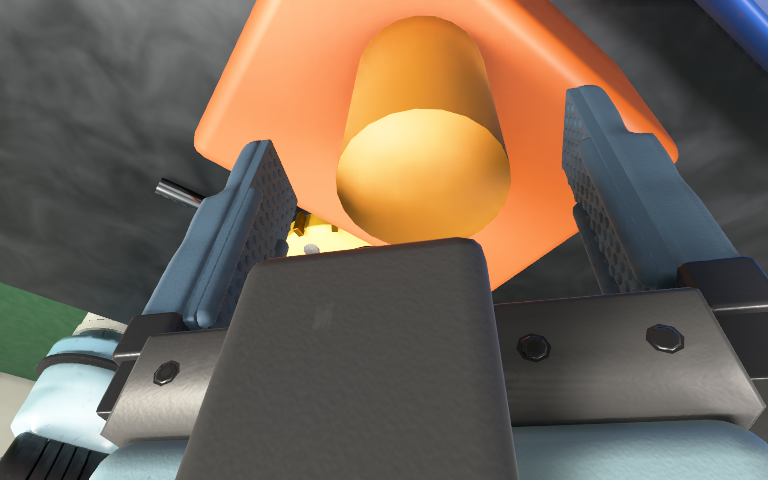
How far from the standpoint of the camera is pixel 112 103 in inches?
14.33

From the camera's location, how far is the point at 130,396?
0.08 meters

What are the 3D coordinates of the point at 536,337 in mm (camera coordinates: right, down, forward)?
(23, 15, 68)

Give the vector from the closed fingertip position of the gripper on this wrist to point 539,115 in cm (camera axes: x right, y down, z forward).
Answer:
(6.5, -3.1, 6.8)

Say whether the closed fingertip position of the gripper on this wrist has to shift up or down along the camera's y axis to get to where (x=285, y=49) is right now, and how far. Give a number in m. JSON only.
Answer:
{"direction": "up", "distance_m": 0.056}

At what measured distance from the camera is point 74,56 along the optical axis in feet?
1.11

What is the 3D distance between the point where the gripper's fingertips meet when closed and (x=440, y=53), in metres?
0.04

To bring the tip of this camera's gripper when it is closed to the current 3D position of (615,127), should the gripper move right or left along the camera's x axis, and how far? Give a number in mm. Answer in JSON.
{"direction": "right", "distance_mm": 49}

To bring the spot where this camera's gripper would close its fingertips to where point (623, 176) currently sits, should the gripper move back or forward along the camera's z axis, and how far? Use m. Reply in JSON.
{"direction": "back", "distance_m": 0.051}

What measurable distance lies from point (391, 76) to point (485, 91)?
35 mm

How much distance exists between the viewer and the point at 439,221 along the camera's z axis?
0.16 metres

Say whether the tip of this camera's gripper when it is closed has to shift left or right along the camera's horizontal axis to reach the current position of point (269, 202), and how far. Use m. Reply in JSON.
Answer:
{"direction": "left", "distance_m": 0.048}

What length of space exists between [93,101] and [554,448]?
42.1 cm

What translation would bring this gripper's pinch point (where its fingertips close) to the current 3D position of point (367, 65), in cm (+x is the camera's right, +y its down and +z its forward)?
(-1.8, -3.9, 2.6)

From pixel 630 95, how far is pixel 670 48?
0.11 m

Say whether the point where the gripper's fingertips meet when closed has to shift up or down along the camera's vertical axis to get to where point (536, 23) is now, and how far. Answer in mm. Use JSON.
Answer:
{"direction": "up", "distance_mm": 64}

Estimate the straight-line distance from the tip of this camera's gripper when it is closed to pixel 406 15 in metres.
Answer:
0.08

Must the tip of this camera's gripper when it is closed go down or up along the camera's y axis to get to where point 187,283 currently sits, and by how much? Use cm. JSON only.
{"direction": "down", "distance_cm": 4.1}

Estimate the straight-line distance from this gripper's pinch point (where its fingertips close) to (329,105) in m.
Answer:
0.09

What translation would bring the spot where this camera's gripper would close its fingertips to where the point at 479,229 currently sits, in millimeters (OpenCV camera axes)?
(24, 27, 12)
